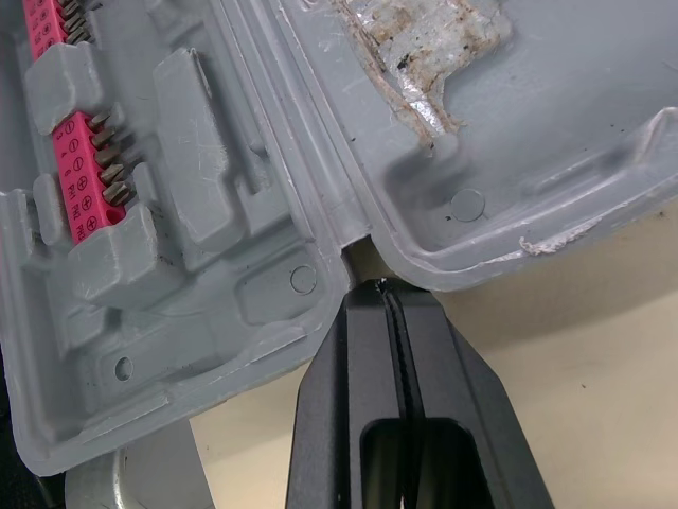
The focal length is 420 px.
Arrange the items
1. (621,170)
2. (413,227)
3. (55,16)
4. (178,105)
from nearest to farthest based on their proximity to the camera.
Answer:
(621,170) < (413,227) < (178,105) < (55,16)

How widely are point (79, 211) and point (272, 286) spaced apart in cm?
7.0

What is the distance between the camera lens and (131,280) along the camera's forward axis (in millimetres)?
121

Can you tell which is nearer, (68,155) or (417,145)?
(417,145)

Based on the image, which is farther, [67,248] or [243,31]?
[67,248]

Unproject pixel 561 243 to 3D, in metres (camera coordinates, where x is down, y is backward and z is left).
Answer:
(-0.002, -0.074, -0.040)

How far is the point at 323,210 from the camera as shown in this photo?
3.83 inches

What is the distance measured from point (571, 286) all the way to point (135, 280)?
12.0cm

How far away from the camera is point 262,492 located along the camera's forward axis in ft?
0.40

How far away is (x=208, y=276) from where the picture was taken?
0.13 m

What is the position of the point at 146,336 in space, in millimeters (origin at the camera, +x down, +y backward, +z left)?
(27, -137, 65)

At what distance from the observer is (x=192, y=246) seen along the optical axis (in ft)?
0.42

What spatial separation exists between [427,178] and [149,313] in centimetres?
9.8

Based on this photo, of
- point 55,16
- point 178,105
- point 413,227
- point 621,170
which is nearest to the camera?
point 621,170

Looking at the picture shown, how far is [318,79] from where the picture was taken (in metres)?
0.10

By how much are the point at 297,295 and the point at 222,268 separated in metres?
0.03

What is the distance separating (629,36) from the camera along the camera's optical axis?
3.67 inches

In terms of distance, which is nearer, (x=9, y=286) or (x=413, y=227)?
(x=413, y=227)

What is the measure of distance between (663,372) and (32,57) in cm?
24.7

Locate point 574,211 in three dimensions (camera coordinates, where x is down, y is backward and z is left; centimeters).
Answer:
(-0.8, -7.7, -4.3)

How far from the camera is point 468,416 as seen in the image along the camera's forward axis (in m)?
0.06

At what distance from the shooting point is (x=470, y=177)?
102 millimetres
